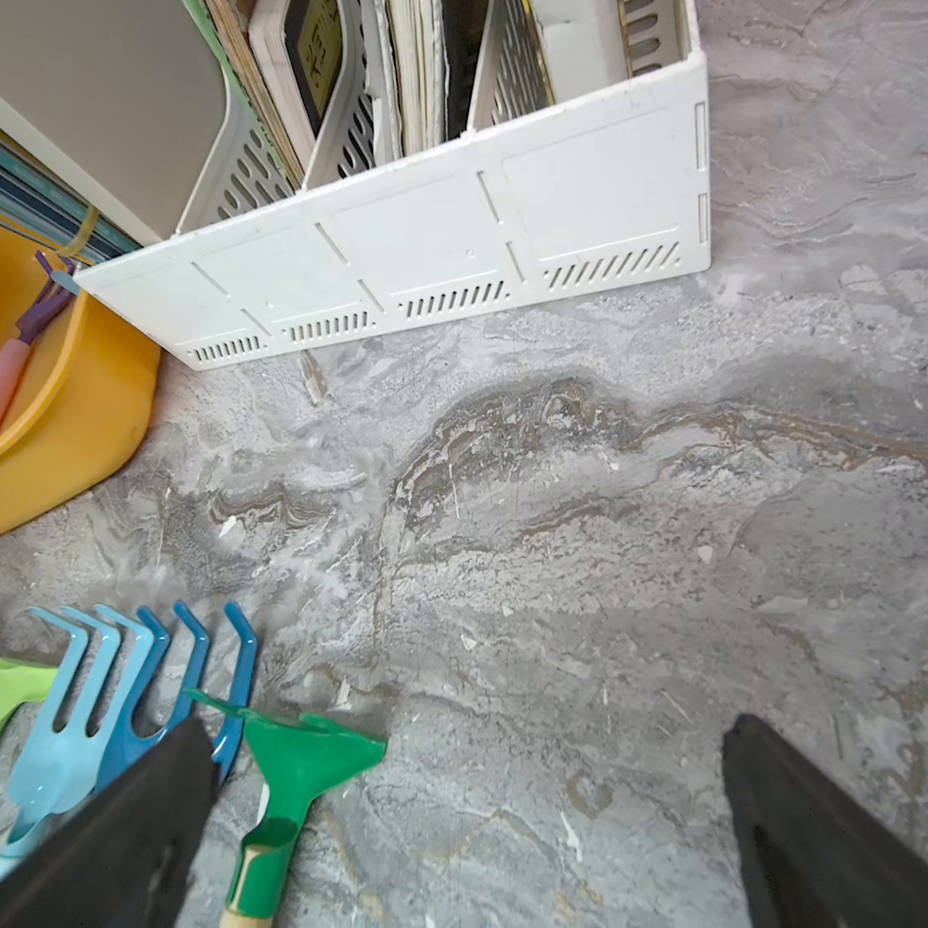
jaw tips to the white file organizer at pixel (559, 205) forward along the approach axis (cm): 18.1
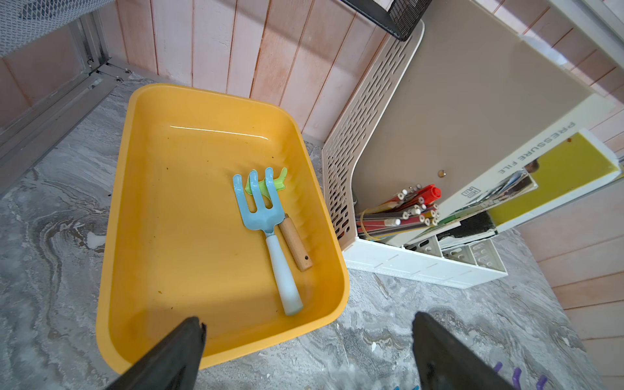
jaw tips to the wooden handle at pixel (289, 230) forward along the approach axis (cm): 21.7
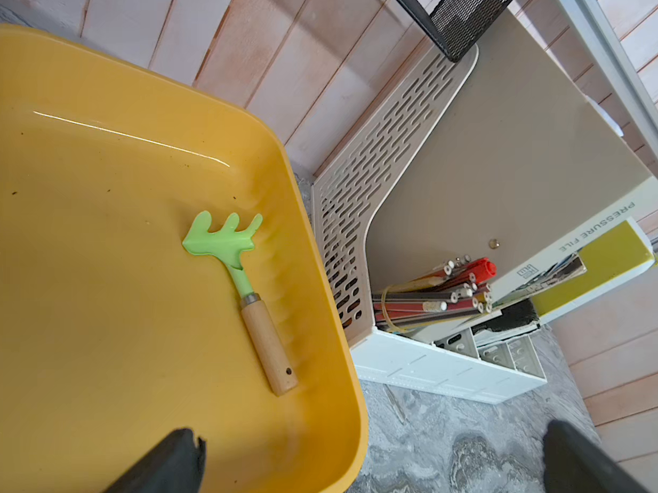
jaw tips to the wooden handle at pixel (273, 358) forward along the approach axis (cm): 17.0
